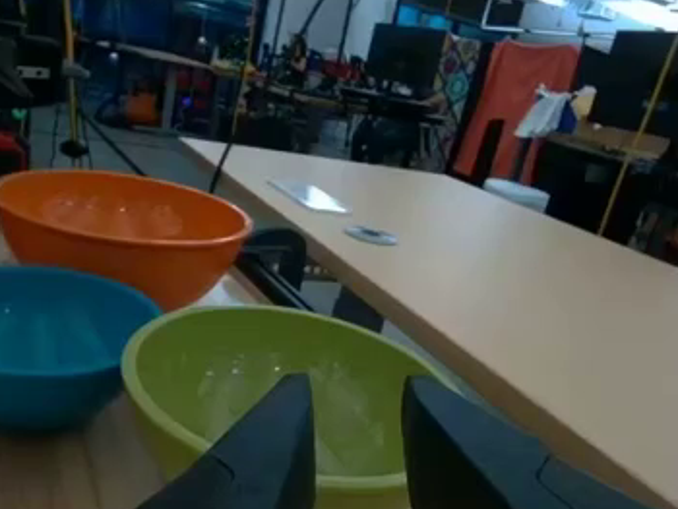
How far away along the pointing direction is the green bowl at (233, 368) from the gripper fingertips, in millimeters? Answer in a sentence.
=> In the gripper's forward direction, the gap from the tips to the green bowl at (233, 368) measures 265mm.
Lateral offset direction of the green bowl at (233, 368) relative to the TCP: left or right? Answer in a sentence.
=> With the gripper as reference, the green bowl at (233, 368) sits to the left.
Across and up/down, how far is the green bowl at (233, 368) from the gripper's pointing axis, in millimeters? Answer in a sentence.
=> The sideways and vertical offset from the gripper's axis to the green bowl at (233, 368) is 49mm to the left and 132mm down.
